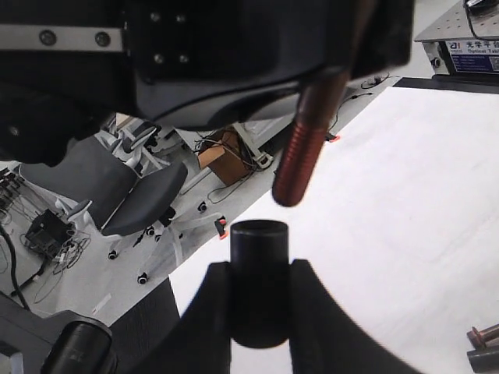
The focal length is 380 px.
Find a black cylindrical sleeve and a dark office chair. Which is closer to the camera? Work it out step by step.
Black cylindrical sleeve: pixel (259, 252), depth ~ 10.3 cm
Dark office chair: pixel (136, 199), depth ~ 227.1 cm
Compare the depths: 10.3 < 227.1
Answer: black cylindrical sleeve
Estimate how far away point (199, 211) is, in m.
2.62
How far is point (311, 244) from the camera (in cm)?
56.9
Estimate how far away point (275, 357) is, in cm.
45.6
